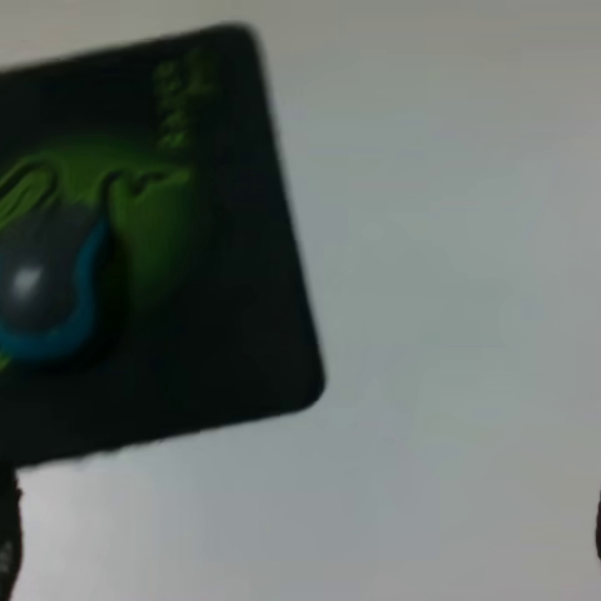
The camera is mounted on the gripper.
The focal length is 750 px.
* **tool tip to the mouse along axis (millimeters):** 247
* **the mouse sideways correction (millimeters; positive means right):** -119
